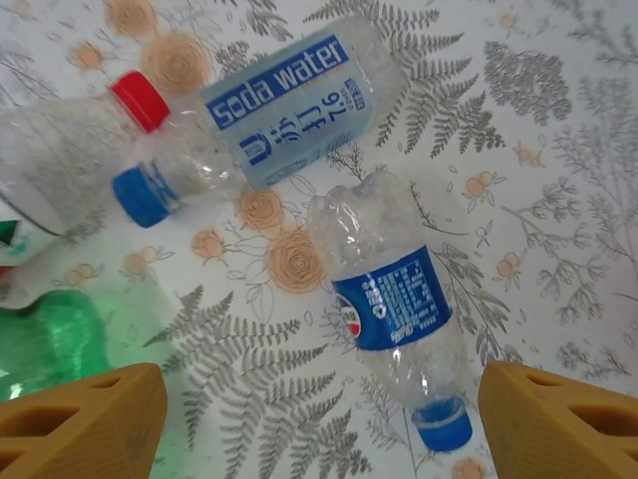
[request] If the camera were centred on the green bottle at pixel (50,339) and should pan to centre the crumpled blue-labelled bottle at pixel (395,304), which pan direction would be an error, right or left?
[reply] Left.
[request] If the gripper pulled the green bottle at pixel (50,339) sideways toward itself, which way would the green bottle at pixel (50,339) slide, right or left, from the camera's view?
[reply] Right.
